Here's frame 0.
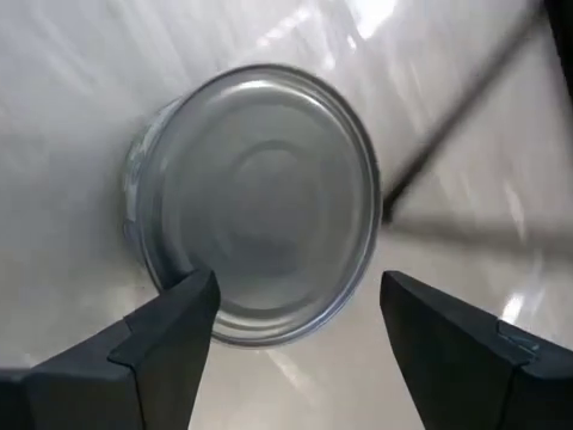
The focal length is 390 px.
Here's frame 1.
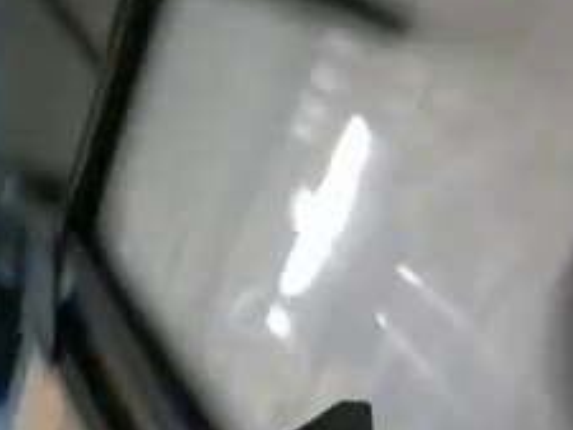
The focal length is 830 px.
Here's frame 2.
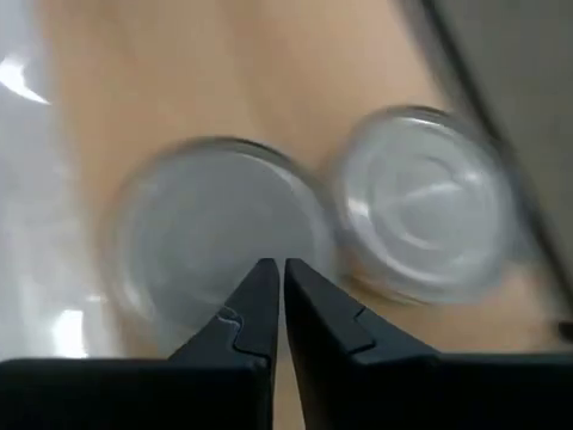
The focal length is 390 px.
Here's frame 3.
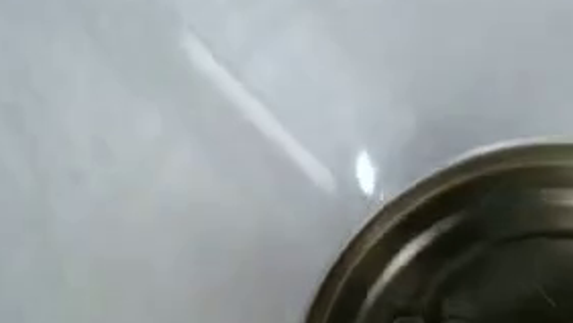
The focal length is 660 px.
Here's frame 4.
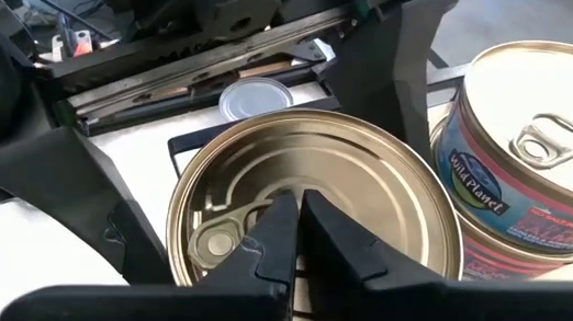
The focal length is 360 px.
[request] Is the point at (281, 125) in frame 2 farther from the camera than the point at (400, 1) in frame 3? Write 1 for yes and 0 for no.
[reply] 1
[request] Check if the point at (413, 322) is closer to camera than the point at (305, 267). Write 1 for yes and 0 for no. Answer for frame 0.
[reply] 1
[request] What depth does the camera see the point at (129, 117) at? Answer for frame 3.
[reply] 6.4 inches
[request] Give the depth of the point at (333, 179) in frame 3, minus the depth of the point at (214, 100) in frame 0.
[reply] 2.0 inches
